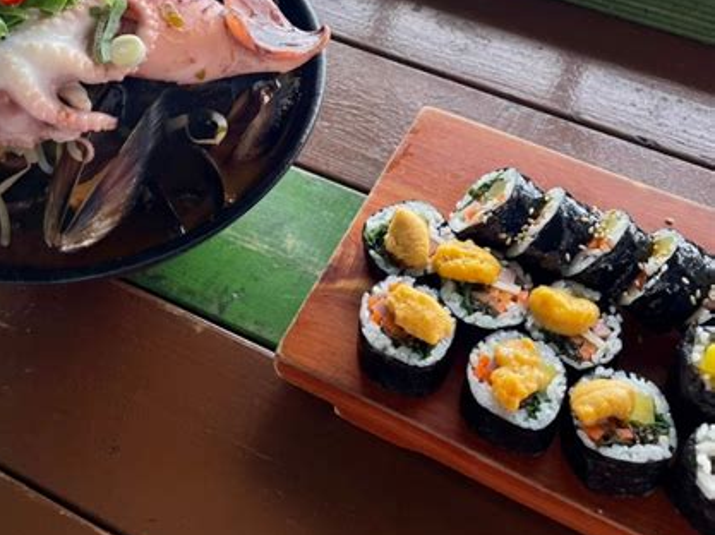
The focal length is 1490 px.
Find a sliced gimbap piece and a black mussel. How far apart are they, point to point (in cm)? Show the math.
Sliced gimbap piece: at (513, 391), depth: about 55.0 cm
Black mussel: at (102, 177), depth: about 58.8 cm
Gap across the image: about 17.6 cm
Depth gap = 58.8 - 55.0 = 3.8 cm
Total distance = sqrt(gap across the image^2 + depth gap^2) = sqrt(17.6^2 + 3.8^2) = 18.0 cm
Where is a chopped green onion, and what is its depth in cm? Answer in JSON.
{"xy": [107, 28], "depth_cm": 57.0}
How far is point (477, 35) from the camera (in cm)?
77.8
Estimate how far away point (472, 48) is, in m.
0.768
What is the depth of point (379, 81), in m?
0.750
